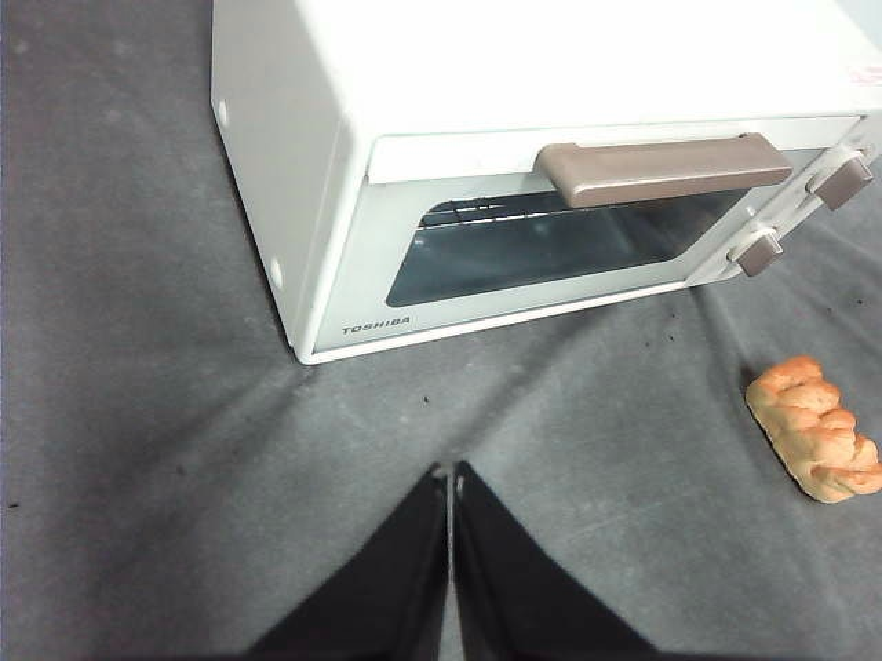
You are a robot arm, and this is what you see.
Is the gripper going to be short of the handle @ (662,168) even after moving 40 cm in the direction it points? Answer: nope
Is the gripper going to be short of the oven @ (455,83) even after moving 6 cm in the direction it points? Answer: yep
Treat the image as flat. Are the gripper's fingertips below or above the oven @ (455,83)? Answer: below
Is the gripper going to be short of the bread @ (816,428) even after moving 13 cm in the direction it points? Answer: yep
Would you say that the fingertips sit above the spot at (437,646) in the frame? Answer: yep
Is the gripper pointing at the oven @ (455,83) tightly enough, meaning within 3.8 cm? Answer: nope
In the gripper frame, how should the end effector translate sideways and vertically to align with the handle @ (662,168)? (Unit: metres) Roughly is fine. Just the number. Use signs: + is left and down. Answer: (-0.09, -0.04)
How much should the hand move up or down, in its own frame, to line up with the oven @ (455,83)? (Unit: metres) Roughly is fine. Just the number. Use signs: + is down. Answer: -0.08
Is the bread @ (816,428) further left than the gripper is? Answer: nope
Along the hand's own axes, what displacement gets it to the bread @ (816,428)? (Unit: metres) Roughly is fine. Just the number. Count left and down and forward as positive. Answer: (-0.25, 0.15, 0.28)
